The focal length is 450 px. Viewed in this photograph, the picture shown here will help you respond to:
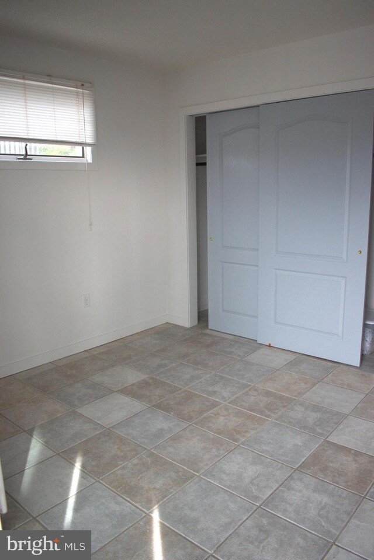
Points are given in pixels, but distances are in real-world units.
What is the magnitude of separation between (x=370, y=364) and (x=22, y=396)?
2.70 metres

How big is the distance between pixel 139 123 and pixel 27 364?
2414mm

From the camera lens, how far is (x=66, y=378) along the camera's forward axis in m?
3.51

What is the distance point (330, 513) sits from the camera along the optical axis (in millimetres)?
2037

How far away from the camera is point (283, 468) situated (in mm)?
2367

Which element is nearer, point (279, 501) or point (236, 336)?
point (279, 501)

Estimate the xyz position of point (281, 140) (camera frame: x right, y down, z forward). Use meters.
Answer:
(0.78, -1.14, 3.70)

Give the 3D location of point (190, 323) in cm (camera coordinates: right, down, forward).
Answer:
(4, 45, 472)

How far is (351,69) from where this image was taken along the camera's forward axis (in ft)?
10.6

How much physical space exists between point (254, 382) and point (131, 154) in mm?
2372

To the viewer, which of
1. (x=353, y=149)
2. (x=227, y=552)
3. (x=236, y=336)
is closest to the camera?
(x=227, y=552)

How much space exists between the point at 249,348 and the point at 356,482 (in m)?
1.90

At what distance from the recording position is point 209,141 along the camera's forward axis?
4.24 m

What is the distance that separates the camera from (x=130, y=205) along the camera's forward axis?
14.2ft

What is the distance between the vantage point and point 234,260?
14.1 feet

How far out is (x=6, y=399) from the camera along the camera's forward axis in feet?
10.4

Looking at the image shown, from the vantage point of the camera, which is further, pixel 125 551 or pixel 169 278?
pixel 169 278

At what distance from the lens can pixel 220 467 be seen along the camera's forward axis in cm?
238

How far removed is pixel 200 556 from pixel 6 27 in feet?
11.0

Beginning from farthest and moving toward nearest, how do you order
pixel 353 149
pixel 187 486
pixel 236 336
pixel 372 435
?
pixel 236 336
pixel 353 149
pixel 372 435
pixel 187 486

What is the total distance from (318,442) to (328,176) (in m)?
1.98

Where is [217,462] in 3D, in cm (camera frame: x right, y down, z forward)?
(16, 97, 242)
